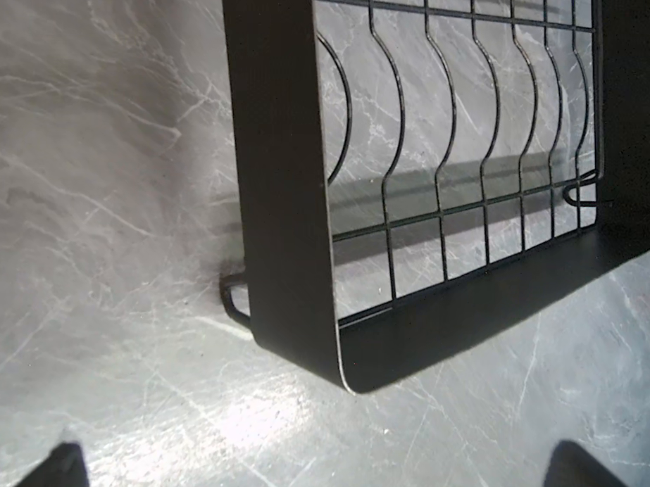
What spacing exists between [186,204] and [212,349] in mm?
55

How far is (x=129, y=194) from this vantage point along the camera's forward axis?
0.165 meters

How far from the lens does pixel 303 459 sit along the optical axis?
22.3cm

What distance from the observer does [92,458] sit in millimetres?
167

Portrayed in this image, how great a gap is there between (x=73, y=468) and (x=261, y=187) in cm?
8.4

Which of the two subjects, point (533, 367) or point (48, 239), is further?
point (533, 367)

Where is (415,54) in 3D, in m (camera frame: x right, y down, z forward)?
(0.046, -0.093, 0.238)

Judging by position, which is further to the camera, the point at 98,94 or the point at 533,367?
the point at 533,367

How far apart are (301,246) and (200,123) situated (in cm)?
7.4

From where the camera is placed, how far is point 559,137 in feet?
1.064

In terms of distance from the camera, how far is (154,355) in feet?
0.579

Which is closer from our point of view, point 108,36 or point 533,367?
point 108,36

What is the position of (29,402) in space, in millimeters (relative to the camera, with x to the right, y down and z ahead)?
(-94, 46, 154)

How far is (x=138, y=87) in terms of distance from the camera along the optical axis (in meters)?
0.162

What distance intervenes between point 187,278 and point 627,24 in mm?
312

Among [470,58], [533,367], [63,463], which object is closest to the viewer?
[63,463]

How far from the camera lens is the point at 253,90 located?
5.62 inches

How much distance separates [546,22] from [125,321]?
0.304 m

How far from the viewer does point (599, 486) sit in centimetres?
8.6

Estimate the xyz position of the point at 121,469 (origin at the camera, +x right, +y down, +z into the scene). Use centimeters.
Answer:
(-7.2, 7.4, 17.4)

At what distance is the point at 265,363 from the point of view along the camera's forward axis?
0.675ft

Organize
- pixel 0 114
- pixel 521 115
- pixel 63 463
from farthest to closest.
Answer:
pixel 521 115 → pixel 0 114 → pixel 63 463
